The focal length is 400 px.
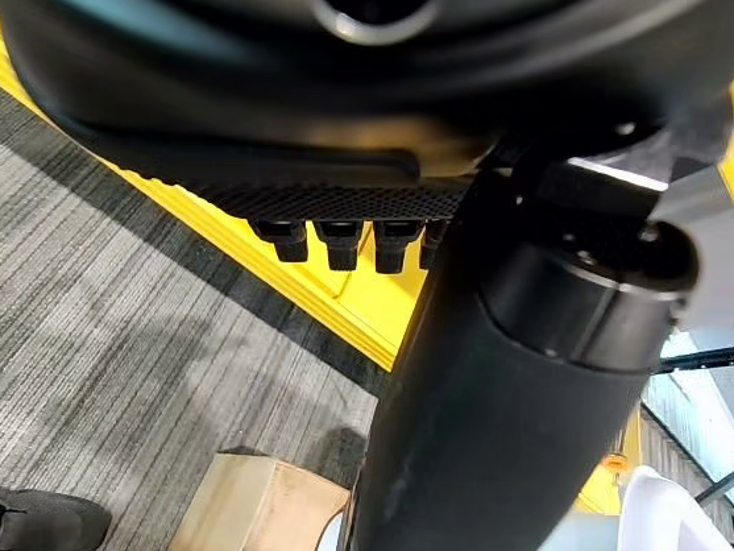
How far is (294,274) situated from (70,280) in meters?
0.28

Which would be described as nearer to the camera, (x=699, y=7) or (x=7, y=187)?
(x=699, y=7)

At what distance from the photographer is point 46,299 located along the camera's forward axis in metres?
0.48

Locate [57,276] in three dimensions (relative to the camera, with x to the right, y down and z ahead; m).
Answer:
(-0.373, 0.002, 0.490)

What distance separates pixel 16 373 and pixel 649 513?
23.09 inches

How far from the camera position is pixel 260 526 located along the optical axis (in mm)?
378

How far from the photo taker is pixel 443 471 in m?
0.07

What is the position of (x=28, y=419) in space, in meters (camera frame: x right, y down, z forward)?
(-0.368, 0.157, 0.431)

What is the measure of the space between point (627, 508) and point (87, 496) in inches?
20.69

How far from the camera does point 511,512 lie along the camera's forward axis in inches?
2.71

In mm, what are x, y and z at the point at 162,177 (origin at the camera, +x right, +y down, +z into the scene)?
(-34, -16, 68)

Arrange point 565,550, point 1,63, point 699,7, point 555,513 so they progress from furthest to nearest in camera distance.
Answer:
1. point 1,63
2. point 565,550
3. point 555,513
4. point 699,7

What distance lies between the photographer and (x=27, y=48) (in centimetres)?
5.0

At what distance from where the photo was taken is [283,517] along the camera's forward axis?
39.2 cm

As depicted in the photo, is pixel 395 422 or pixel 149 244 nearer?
pixel 395 422

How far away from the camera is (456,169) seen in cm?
6.4

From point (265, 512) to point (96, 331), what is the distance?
1.003 ft

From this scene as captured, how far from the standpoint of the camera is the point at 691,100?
0.05 metres

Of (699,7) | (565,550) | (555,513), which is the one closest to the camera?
(699,7)

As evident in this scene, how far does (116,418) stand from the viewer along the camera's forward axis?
18.89 inches

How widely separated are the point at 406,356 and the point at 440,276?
0.057 feet

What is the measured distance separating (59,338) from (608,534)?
562 millimetres

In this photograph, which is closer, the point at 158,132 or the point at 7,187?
the point at 158,132
